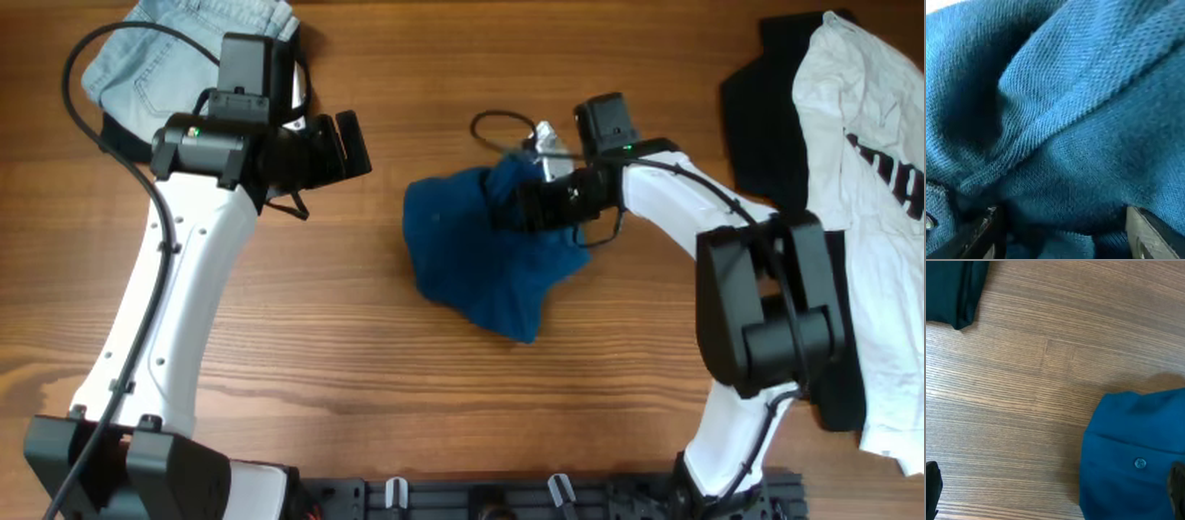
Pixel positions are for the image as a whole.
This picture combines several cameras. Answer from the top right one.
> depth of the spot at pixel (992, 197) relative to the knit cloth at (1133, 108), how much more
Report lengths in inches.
Roughly 1.0 in
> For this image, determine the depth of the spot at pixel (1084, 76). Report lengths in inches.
Roughly 2.6 in
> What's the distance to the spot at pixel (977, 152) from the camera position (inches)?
Roughly 3.3 in
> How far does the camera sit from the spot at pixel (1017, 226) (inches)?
Roughly 3.8 in
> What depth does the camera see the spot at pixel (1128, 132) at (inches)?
Roughly 2.7 in
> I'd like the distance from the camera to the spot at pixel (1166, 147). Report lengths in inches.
Roughly 2.7 in
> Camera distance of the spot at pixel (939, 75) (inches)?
Roughly 2.9 in
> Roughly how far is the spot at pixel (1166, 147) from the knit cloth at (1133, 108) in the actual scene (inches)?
Roughly 0.7 in
